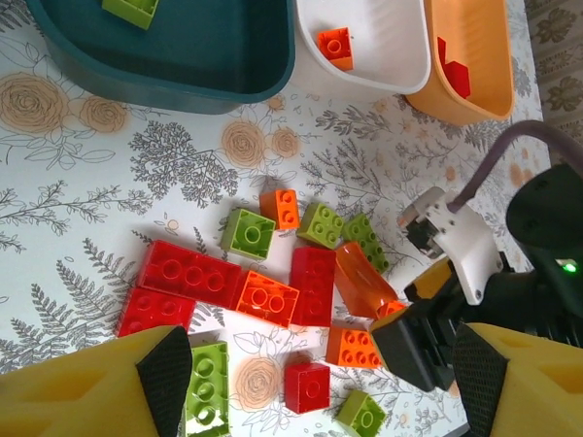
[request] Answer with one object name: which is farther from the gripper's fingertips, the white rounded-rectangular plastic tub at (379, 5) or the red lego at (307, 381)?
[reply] the white rounded-rectangular plastic tub
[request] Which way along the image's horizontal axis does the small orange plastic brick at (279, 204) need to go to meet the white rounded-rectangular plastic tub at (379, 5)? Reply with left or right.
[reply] right
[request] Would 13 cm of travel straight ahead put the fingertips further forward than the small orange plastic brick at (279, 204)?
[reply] no
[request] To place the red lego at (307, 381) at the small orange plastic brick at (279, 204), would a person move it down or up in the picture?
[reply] up
